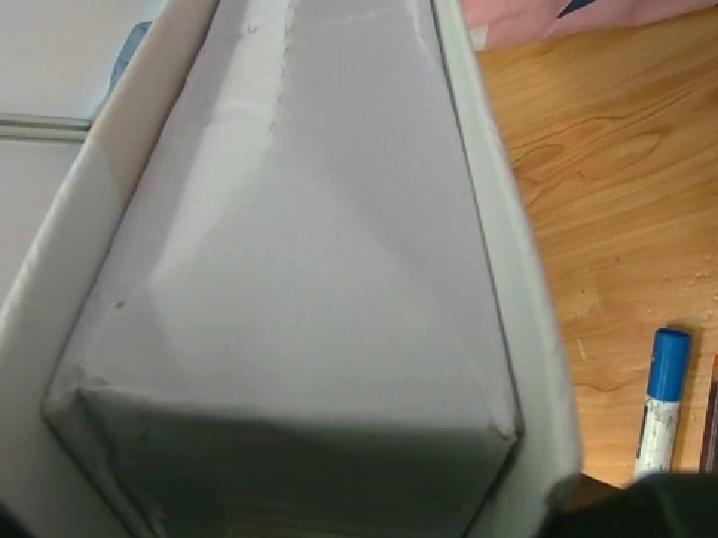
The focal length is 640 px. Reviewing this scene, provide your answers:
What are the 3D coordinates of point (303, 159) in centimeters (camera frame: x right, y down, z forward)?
(-0.7, -1.3, 7.8)

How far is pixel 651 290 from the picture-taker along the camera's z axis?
311 millimetres

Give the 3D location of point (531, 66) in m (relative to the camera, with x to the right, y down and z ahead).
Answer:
(0.095, -0.112, 0.356)

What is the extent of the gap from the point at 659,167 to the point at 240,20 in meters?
0.262

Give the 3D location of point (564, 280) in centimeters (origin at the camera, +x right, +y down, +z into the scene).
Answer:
(11.0, 0.6, 34.8)

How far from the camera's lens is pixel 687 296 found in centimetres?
29.9

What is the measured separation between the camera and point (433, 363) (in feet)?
0.199

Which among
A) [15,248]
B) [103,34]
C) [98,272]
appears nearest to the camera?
[98,272]

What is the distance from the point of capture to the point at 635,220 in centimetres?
31.6

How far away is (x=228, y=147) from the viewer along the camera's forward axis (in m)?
0.080

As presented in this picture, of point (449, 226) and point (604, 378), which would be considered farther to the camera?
point (604, 378)

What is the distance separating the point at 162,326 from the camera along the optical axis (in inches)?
2.51

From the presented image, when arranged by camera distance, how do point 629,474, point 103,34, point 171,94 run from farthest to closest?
point 103,34, point 629,474, point 171,94

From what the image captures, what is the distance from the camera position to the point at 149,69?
8.7 cm

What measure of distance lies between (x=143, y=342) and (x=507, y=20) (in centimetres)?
31.2

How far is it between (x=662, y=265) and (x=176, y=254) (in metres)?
0.289

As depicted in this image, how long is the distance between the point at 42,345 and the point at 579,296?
318mm

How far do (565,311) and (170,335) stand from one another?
0.314 meters

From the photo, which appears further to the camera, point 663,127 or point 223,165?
point 663,127

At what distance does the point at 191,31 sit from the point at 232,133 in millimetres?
26

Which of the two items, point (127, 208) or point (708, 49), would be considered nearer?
point (127, 208)

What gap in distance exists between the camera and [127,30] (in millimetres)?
766

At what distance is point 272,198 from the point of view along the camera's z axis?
74mm
